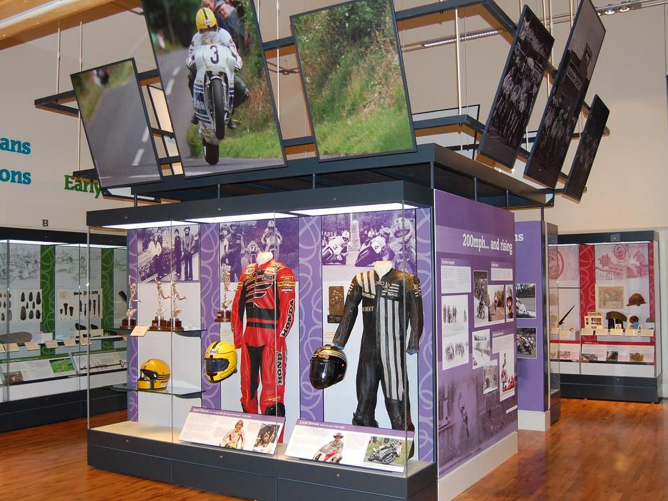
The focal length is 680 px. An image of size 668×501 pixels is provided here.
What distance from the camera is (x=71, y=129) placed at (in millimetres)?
10388

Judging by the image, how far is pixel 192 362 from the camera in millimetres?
6627

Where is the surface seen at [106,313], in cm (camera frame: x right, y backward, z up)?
(-307, -923, -85)

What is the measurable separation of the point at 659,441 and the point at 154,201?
6.81 m

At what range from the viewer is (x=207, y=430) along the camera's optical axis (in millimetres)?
6142

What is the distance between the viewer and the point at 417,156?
5405 mm

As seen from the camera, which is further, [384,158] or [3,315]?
[3,315]

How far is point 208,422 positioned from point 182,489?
2.01ft

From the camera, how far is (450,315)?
581 centimetres

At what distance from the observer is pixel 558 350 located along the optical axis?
999 centimetres

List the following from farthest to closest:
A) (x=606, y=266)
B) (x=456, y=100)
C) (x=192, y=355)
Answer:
(x=456, y=100) → (x=606, y=266) → (x=192, y=355)

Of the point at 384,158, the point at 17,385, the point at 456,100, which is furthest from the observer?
the point at 456,100

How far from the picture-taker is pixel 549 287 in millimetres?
10691

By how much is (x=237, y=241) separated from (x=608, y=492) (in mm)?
3956

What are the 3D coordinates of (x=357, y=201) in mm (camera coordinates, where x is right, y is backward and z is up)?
(187, -5336, 386)

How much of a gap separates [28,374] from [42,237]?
1.79 meters

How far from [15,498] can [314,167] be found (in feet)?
12.5

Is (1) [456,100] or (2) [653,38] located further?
(1) [456,100]

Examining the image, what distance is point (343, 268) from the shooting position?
5879 mm

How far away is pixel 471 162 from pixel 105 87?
11.6ft

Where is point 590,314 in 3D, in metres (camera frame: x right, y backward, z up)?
(4.13, -10.99, -1.03)

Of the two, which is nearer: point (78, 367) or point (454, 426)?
point (454, 426)

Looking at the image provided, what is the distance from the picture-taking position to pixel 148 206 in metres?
6.62
